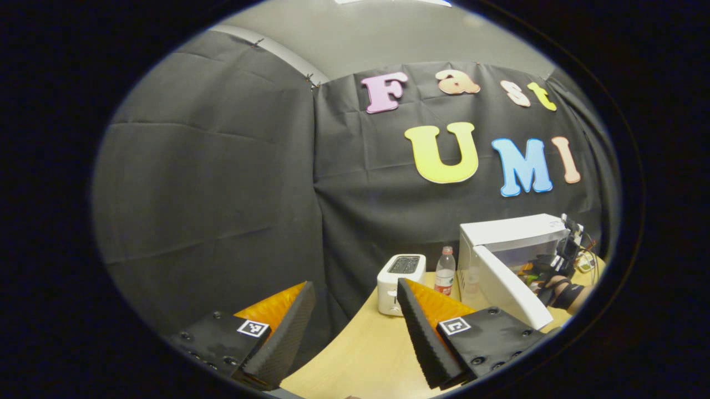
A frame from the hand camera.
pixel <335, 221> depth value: 91.6 centimetres
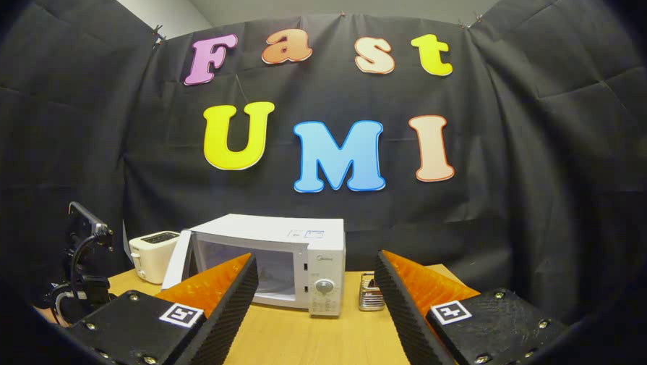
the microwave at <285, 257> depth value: 62.6 centimetres
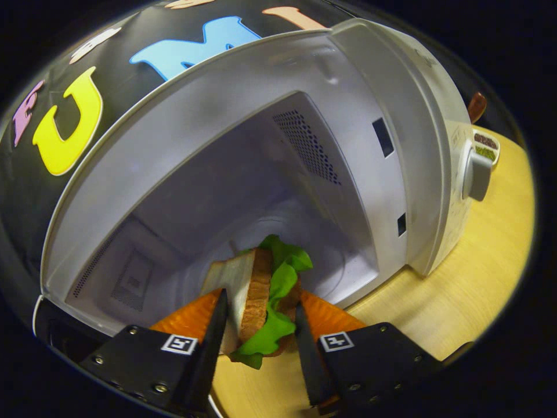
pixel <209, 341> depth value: 6.2 centimetres
